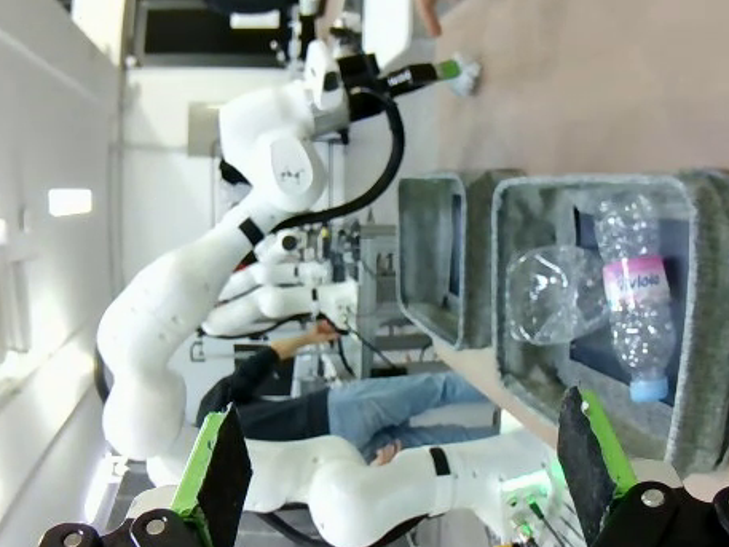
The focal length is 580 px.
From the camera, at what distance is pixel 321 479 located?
33.10 inches

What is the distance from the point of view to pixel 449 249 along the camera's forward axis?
94.0 centimetres

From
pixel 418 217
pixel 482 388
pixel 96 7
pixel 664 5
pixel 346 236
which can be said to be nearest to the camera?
pixel 664 5

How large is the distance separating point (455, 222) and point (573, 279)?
40.4 cm

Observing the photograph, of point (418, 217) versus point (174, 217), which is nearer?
point (418, 217)

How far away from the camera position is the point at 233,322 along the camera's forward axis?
2212 millimetres

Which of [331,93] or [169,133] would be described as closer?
[331,93]

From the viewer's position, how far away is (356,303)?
2283 millimetres

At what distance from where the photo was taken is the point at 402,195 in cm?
93.7

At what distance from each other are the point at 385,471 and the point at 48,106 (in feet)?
12.59

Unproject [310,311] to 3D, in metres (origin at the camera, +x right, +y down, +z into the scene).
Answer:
(-0.225, 0.158, 2.399)

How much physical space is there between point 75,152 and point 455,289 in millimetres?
4263

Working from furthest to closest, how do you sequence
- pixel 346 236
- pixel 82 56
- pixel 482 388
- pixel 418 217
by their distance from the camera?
pixel 82 56 > pixel 346 236 > pixel 418 217 > pixel 482 388

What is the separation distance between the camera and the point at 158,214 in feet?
18.31

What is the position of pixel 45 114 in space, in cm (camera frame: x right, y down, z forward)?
(-223.7, -110.0, 354.5)

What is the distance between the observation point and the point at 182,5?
5.59 meters

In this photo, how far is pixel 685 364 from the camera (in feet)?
1.08

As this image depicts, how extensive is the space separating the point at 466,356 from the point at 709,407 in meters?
0.56

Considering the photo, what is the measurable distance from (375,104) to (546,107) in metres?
0.25

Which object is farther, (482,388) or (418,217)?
(418,217)

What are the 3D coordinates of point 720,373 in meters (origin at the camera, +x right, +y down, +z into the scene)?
(0.241, 0.070, 0.341)

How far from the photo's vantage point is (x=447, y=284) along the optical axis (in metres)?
0.95

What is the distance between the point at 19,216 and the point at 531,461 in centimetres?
332.9
